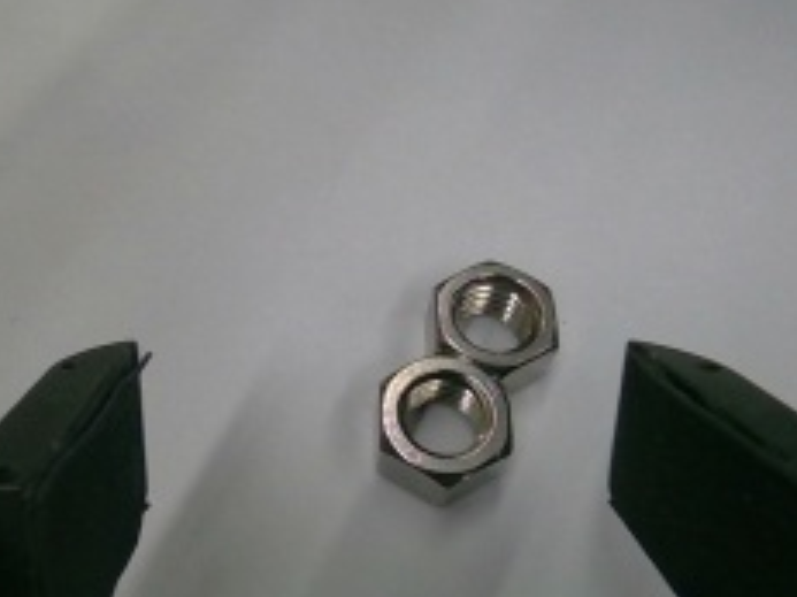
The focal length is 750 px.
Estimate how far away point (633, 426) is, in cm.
9.2
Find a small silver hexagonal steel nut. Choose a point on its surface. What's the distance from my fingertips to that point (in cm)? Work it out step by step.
Where the fingertips would meet: pixel (369, 391), depth ~ 11.2 cm
Small silver hexagonal steel nut: pixel (439, 381), depth ~ 12.2 cm
Forward = object depth - fingertip depth = 12.2 - 11.2 = 1.0 cm
Right of the fingertips ~ 1.2 cm
Down from the fingertips ~ -0.1 cm
Distance = sqrt(forward**2 + right**2 + down**2) = sqrt(1.0**2 + 1.2**2 + (-0.1)**2) = 1.6 cm
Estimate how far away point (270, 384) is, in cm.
13.1
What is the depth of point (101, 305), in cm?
14.0
